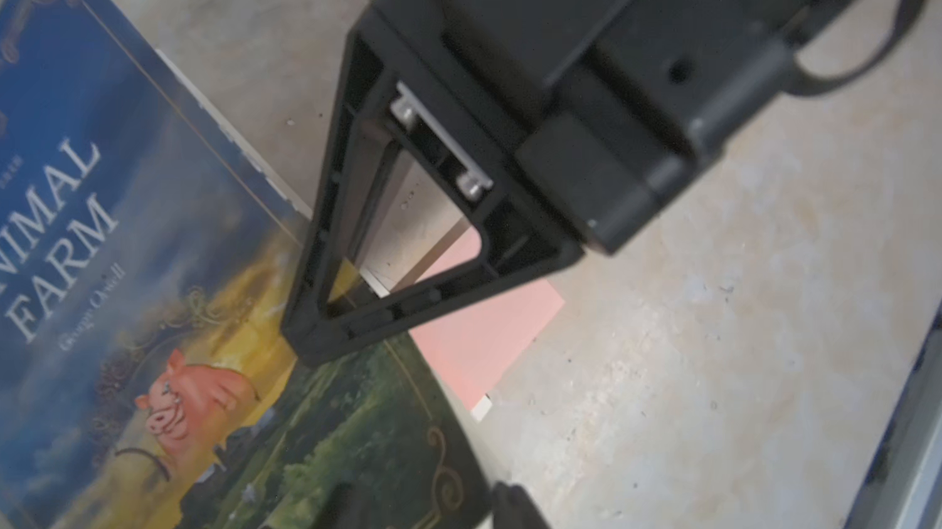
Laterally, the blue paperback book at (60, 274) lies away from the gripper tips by 11.3cm to the left.
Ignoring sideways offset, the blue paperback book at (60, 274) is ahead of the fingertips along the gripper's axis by 5.5cm.
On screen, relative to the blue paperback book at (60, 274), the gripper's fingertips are lower.
